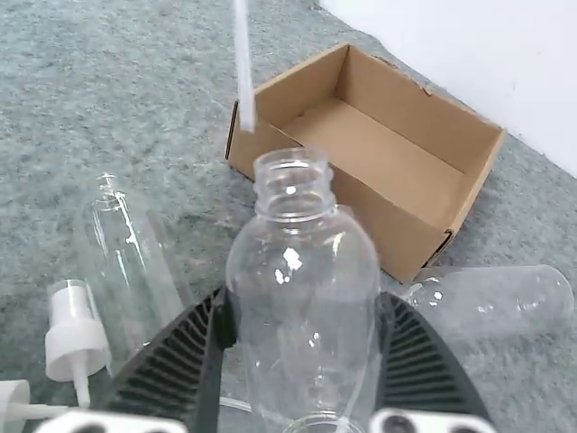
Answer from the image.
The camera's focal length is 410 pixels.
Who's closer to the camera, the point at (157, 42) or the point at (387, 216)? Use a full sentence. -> In this photo, of the point at (157, 42) and the point at (387, 216), the one closer to the camera is the point at (387, 216).
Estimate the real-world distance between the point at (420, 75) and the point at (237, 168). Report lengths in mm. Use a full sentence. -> The direct distance between the point at (420, 75) and the point at (237, 168) works out to 285 millimetres.
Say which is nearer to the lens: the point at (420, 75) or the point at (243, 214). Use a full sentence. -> In the comparison between the point at (420, 75) and the point at (243, 214), the closer to the camera is the point at (243, 214).
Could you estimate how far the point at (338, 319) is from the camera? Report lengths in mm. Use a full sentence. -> The estimated depth of the point at (338, 319) from the camera is 116 millimetres.
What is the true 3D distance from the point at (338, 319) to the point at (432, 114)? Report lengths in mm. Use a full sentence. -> The point at (338, 319) and the point at (432, 114) sit about 269 millimetres from each other.
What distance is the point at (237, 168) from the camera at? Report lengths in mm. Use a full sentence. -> The z-distance from the camera to the point at (237, 168) is 277 millimetres.
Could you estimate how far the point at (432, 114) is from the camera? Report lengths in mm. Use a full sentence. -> The point at (432, 114) appears at a camera distance of 338 millimetres.
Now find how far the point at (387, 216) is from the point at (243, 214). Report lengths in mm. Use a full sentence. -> The vector from the point at (243, 214) to the point at (387, 216) has a length of 89 millimetres.
